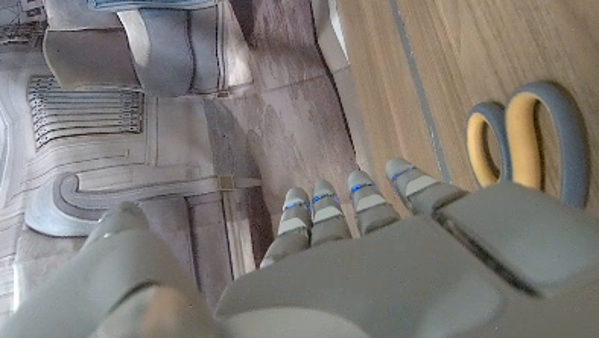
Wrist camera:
<question>please estimate depth for the spot at pixel <210, 166>
Use meters. Answer in a sentence.</question>
<answer>Measured from the camera, the spot at pixel <210, 166> is 0.530 metres away.</answer>
<question>Work out how far the spot at pixel <104, 110> is from the camera's viewpoint. Use meters. Answer in a sentence.</question>
<answer>The range from the camera to the spot at pixel <104, 110> is 0.536 metres.</answer>
<question>What's the 3D distance the spot at pixel <104, 110> to the spot at pixel <73, 69>? Use meters. Answer in a sentence.</question>
<answer>A string stretched from the spot at pixel <104, 110> to the spot at pixel <73, 69> would measure 0.125 metres.</answer>
<question>At what distance from the camera does the spot at pixel <438, 60> appear? Use meters. Answer in a sentence.</question>
<answer>The distance between the lens and the spot at pixel <438, 60> is 0.278 metres.</answer>
<question>Can you estimate how far the spot at pixel <438, 60> is from the spot at pixel <353, 12>? Use meters. Answer in a sentence.</question>
<answer>Measured in 3D, the distance from the spot at pixel <353, 12> to the spot at pixel <438, 60> is 0.291 metres.</answer>
<question>How far into the scene is the spot at pixel <73, 69>, counting from the camera? Use meters. Answer in a sentence.</question>
<answer>The distance from the camera to the spot at pixel <73, 69> is 0.581 metres.</answer>
<question>Range to the spot at pixel <441, 156>? Use meters. Answer in a sentence.</question>
<answer>By my estimate, the spot at pixel <441, 156> is 0.306 metres from the camera.</answer>
